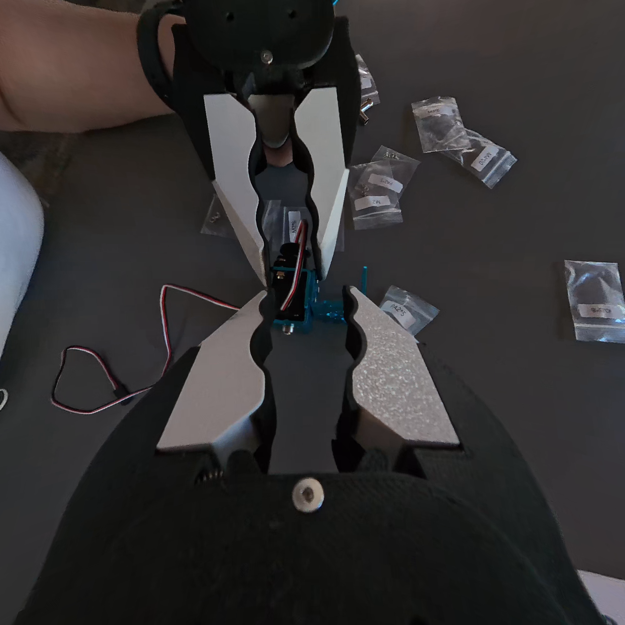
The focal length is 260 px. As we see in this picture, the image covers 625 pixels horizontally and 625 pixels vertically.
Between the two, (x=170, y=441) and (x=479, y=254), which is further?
(x=479, y=254)

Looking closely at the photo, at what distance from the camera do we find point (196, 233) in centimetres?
23.1

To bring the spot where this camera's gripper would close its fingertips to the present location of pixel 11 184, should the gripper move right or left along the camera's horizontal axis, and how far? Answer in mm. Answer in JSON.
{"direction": "left", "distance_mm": 234}

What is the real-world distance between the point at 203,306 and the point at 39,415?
0.482ft

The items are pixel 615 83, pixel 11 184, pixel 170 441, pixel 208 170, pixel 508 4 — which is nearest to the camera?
pixel 170 441

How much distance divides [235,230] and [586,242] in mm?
270

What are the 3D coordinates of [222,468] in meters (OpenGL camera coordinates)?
(-0.023, -0.039, -0.066)

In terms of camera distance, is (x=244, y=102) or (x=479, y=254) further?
(x=479, y=254)

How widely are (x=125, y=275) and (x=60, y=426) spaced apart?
0.411ft

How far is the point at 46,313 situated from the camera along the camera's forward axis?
0.221 meters

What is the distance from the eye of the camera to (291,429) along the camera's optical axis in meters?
0.190

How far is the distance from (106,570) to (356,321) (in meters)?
0.089

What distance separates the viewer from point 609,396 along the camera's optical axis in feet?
0.601

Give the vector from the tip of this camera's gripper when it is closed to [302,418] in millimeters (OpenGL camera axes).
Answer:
(-6, -91, -39)

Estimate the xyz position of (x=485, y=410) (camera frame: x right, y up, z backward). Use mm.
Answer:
(47, -26, -71)

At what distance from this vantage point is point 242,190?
14.3 centimetres

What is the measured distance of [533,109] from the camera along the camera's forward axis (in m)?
0.241

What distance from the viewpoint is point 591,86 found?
0.797 feet

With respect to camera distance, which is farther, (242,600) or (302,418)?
(302,418)

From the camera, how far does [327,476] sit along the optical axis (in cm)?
5.3

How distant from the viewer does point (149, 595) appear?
0.039 meters

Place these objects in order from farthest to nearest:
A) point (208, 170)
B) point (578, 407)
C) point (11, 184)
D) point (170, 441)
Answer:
point (11, 184) → point (578, 407) → point (208, 170) → point (170, 441)

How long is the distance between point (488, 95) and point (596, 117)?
94 mm

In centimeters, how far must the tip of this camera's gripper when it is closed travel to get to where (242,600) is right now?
12.8

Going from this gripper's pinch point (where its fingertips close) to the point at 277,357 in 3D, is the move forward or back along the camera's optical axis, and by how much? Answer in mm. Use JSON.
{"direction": "forward", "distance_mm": 50}

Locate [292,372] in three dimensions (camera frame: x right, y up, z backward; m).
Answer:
(-0.015, -0.046, -0.200)

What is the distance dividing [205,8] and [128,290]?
191 mm
